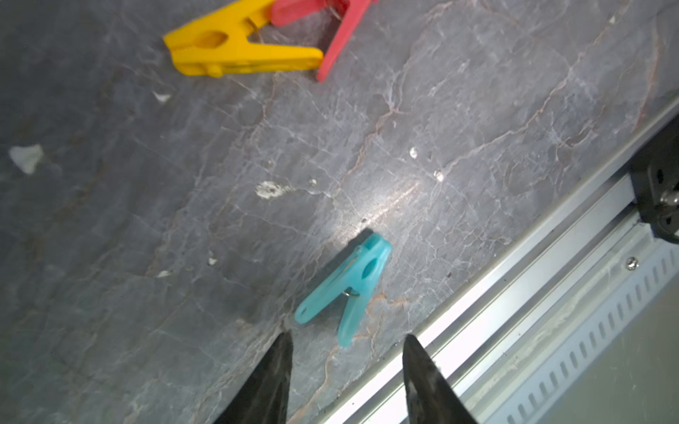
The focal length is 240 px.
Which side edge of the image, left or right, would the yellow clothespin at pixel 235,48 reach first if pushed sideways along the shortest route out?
left
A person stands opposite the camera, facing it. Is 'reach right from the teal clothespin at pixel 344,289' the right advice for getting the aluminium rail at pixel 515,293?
no
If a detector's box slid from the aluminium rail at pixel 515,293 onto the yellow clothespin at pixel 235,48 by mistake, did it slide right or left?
left
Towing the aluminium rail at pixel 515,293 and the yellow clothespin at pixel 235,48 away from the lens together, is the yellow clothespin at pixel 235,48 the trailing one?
yes
